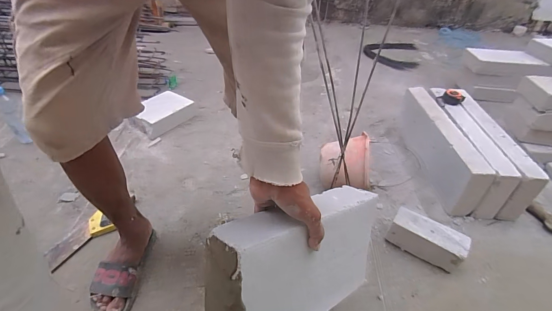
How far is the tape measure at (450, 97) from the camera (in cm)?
126.0
